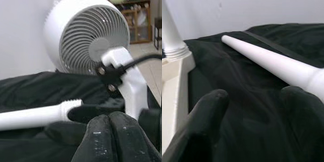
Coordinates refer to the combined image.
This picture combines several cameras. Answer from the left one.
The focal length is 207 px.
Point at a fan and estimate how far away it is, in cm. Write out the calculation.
Location: (85, 33)
Opposite edges: (49, 57), (115, 7)
Size in the image = √((115 - 49)² + (57 - 7)²) = 83 px
True size ≈ 22.3 cm
Depth = focal length × true size / size in the image = 207 × 22.3 / 83 = 55.6 cm
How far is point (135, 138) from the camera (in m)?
0.07
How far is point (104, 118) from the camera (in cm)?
9.0
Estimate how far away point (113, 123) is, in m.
0.08
